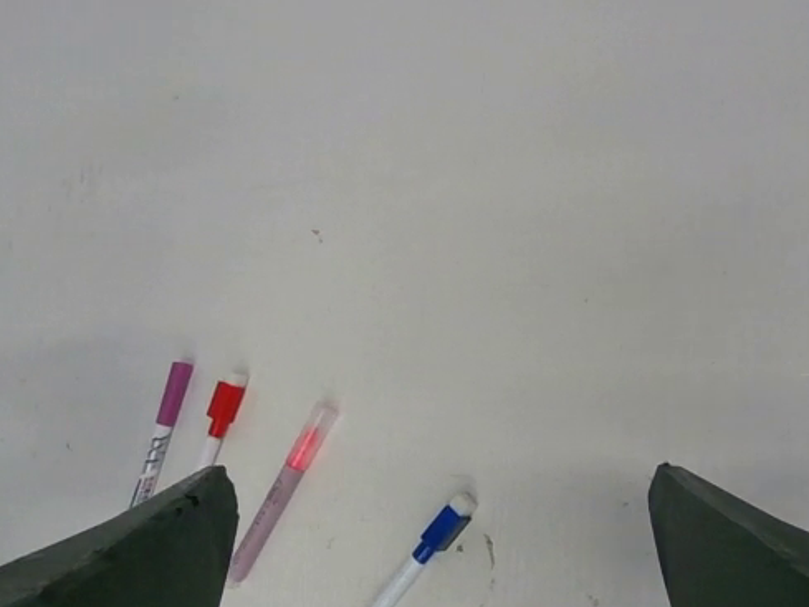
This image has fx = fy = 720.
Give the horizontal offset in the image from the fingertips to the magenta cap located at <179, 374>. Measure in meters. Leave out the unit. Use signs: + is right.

-0.17

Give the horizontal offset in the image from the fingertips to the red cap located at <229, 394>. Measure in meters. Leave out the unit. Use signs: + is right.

-0.13

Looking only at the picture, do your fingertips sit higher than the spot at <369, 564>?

yes

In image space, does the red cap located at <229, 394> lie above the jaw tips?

yes

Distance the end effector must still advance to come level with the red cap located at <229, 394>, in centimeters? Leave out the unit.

19

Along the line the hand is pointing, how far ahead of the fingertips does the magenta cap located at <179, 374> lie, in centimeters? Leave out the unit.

22

